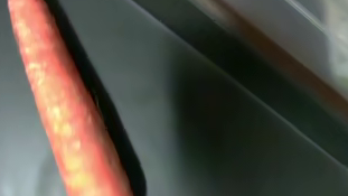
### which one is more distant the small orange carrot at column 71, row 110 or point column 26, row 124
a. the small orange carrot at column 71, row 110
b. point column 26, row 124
b

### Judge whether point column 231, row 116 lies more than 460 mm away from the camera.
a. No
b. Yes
a

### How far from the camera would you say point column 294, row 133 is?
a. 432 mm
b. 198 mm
b

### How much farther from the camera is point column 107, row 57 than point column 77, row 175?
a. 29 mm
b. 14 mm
a

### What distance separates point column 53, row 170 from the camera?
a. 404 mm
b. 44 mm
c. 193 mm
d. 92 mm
c

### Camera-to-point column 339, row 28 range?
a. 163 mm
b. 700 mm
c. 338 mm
a

